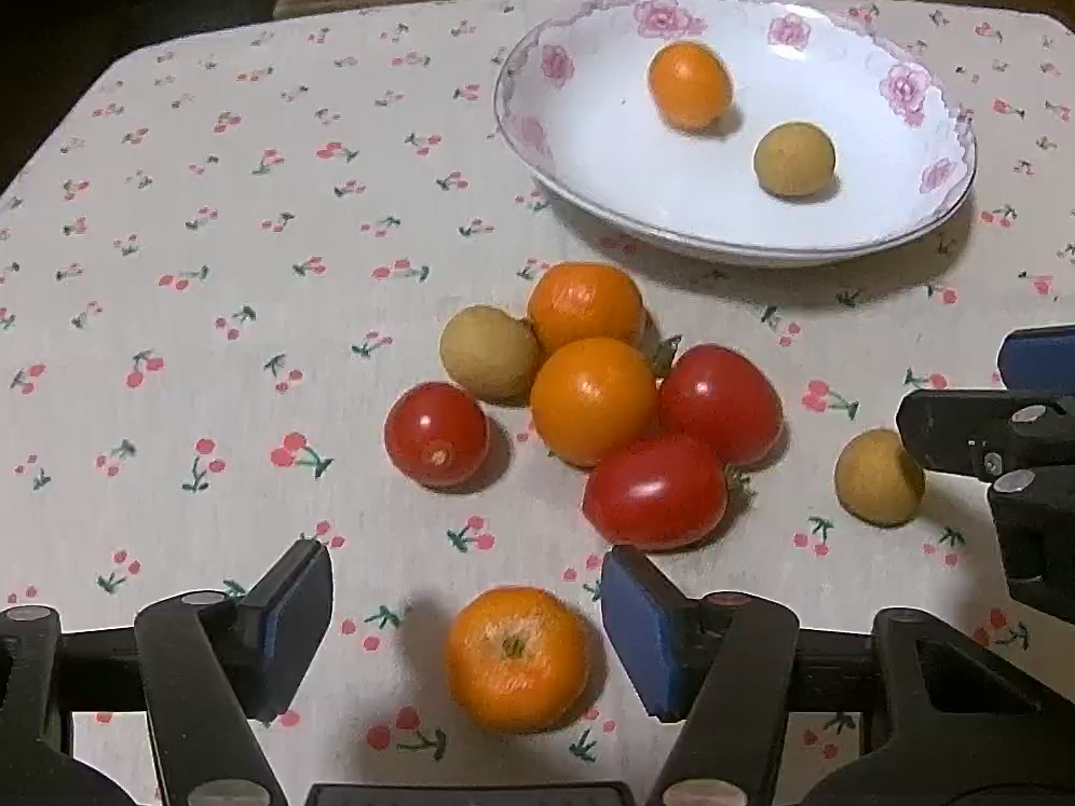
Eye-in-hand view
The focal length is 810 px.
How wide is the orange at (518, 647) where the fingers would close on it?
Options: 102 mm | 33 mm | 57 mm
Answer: 33 mm
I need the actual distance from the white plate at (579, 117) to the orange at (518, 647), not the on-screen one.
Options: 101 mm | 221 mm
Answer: 221 mm
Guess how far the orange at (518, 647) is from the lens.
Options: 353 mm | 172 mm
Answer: 172 mm
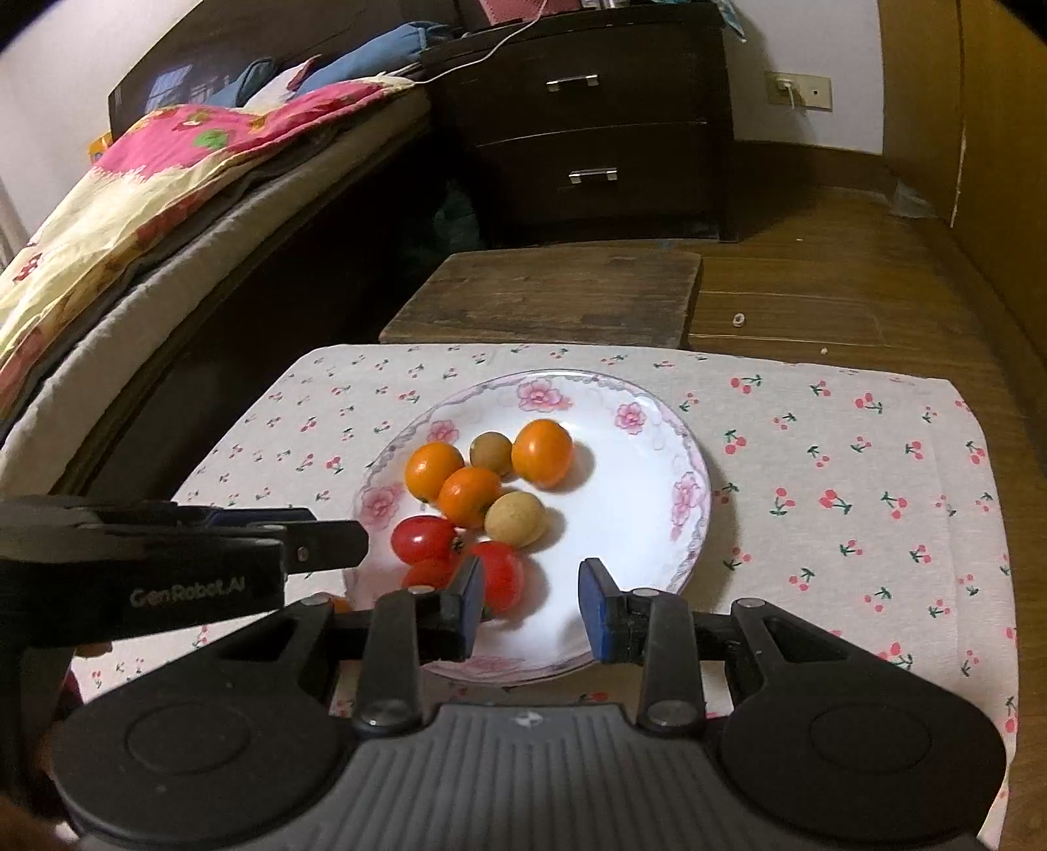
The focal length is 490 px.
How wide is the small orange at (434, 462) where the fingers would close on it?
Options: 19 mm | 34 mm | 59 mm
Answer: 34 mm
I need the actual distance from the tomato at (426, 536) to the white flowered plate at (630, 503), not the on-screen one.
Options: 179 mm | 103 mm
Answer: 103 mm
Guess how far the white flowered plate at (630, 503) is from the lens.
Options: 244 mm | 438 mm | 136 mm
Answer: 244 mm
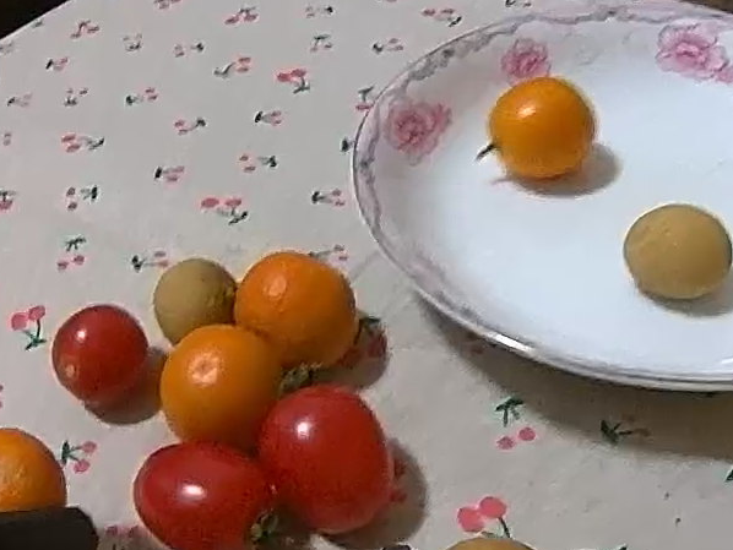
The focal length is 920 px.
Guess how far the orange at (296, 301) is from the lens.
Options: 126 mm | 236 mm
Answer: 236 mm
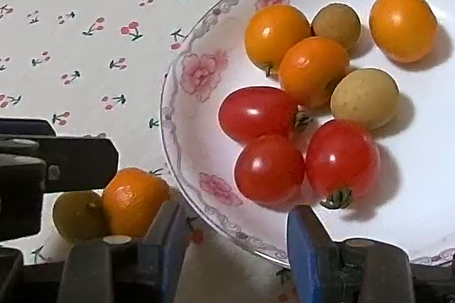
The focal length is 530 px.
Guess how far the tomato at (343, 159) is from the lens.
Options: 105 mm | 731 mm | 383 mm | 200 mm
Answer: 200 mm
